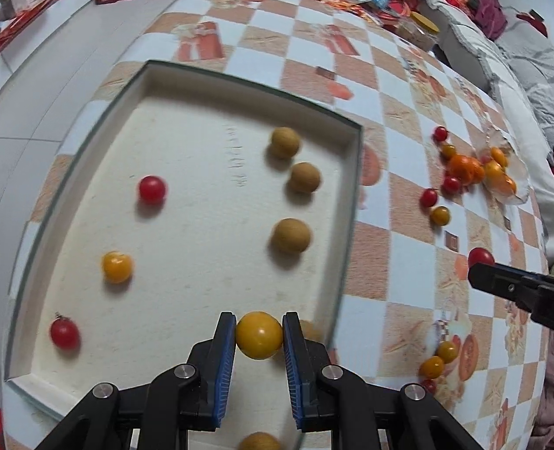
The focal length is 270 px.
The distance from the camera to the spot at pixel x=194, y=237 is 184 mm.
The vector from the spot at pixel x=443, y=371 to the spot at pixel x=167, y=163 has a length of 321 mm.
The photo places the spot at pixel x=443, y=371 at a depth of 204 mm.
